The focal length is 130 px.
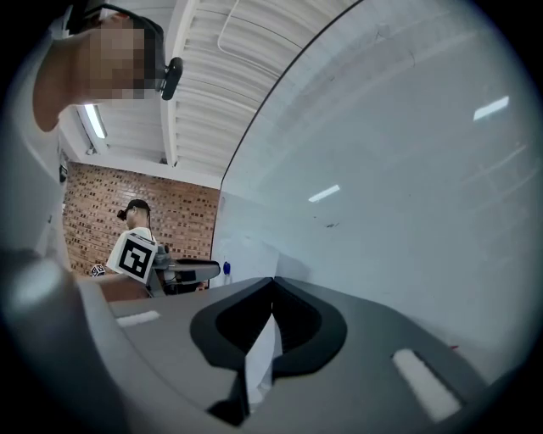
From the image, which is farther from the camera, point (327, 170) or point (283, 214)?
point (283, 214)

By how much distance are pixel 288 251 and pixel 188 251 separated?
188.0 cm

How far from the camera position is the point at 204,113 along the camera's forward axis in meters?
1.212

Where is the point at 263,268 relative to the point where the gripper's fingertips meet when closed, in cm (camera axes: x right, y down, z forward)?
(-0.3, 0.9, 3.8)

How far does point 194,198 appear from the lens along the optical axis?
70.65 inches

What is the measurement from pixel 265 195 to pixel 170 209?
200.8 cm

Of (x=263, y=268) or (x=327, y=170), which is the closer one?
(x=327, y=170)

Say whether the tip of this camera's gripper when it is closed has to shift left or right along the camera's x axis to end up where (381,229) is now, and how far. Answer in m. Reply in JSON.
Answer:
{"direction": "right", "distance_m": 0.064}

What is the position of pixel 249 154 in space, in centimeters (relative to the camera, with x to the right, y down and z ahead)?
(-6.1, -15.9, 31.1)

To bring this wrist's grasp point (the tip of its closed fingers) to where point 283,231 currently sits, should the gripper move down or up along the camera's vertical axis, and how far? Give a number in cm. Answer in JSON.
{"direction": "up", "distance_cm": 3.7}

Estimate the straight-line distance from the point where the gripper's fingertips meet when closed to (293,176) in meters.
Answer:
0.102

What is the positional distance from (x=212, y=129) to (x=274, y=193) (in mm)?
1894

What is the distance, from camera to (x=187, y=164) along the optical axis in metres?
1.999

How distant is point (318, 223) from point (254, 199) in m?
0.140

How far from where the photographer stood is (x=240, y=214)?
0.261 meters

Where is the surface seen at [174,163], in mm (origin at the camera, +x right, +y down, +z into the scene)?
(-1661, -894, 1771)

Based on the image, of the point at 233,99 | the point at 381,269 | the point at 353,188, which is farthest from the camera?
the point at 233,99

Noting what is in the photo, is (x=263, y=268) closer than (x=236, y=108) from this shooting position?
Yes

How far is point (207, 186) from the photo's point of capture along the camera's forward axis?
6.426ft

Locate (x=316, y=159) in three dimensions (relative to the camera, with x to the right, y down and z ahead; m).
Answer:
(0.039, -0.051, 0.107)

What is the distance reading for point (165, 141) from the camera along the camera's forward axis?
129.6cm

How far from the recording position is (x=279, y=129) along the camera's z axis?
0.187 metres

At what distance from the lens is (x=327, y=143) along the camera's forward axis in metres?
0.098

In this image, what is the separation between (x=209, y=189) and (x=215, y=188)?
0.377ft

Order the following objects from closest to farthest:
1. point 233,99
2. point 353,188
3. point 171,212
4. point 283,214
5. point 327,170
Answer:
point 353,188 < point 327,170 < point 283,214 < point 233,99 < point 171,212

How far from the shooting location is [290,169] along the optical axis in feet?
0.454

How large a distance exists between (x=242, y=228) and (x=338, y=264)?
19.2cm
